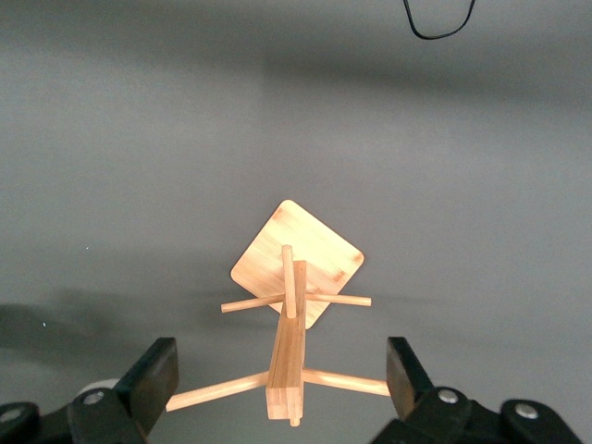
depth of the surface at (270, 200)
0.578 m
Find which of the surface at (521, 128) and the surface at (170, 414) lies farther from the camera.
the surface at (170, 414)
Range to the surface at (215, 208)?
0.582 m
Depth reading at the surface at (332, 264)?
0.584 m
Ranking the surface at (191, 45) and the surface at (216, 400) by distance from the camera, which comes out farther?
the surface at (216, 400)
Distance of the surface at (332, 264) relative to the surface at (215, 208)?
0.210 m
How far is the surface at (191, 45) located from the surface at (170, 414)?
0.631 m
dist the surface at (521, 128) to the surface at (216, 400)?
0.685 m
